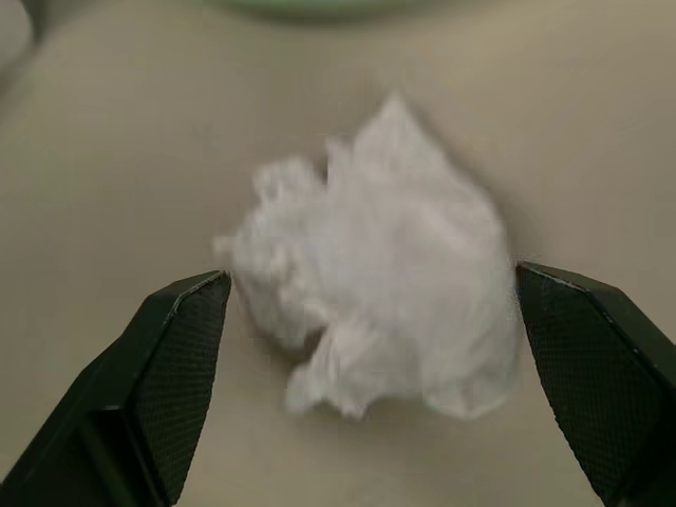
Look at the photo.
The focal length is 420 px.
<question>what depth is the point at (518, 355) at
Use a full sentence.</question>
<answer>Judging by eye, the point at (518, 355) is 95mm from the camera.</answer>
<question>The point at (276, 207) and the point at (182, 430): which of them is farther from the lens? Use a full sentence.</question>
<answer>Between the point at (182, 430) and the point at (276, 207), the one that lies farther from the camera is the point at (276, 207).</answer>
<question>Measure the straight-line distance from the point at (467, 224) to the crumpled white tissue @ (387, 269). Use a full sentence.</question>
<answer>The segment joining the point at (467, 224) and the crumpled white tissue @ (387, 269) has a length of 23mm.</answer>
